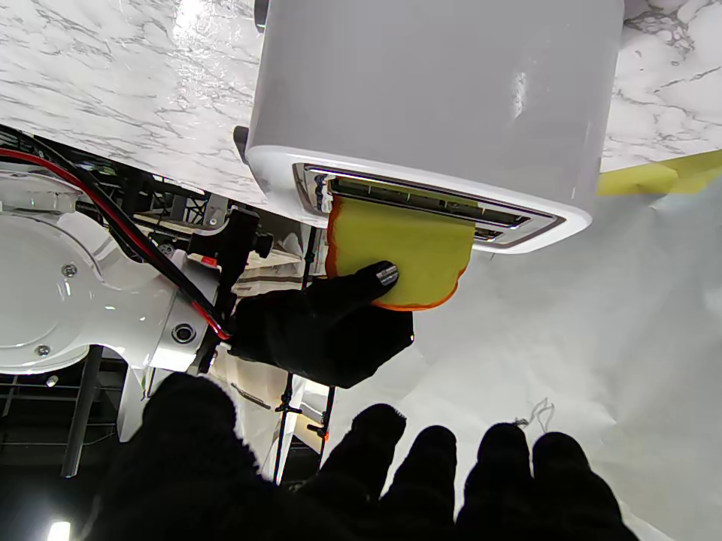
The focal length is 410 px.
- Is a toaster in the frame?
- Yes.
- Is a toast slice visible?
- Yes.
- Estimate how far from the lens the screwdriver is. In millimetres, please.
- This image doesn't seem to have a screwdriver in it.
